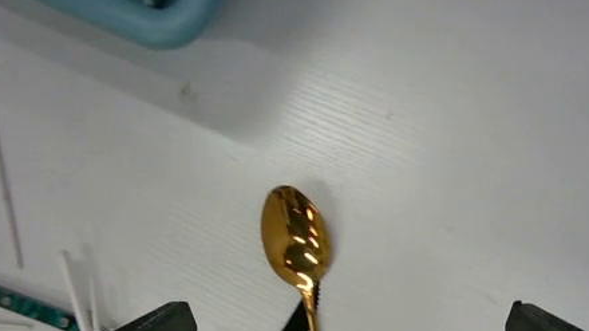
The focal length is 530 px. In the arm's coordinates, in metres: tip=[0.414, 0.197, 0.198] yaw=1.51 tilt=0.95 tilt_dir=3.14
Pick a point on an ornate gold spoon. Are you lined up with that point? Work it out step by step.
Ornate gold spoon: pixel (295, 239)
Where the gripper would land if lowered straight down: (374, 299)
Error right in the picture ≈ -0.048 m
Error up in the picture ≈ 0.037 m
Picture right, in the arm's axes = (cos(yaw), sin(yaw)) = (cos(1.51), sin(1.51)) = (0.061, 0.998)
Picture up, in the arm's axes = (-sin(yaw), cos(yaw)) = (-0.998, 0.061)
Move = error right · picture right + error up · picture up = -0.048 · (0.061, 0.998) + 0.037 · (-0.998, 0.061) = (-0.040, -0.046) m
Goal = tip + move = (0.414, 0.197) + (-0.040, -0.046) = (0.374, 0.151) m
Length of the move = √((-0.040)² + (-0.046)²) = 0.061 m
Lined up (within 0.02 m)? 0.061 ≥ 0.02, so no
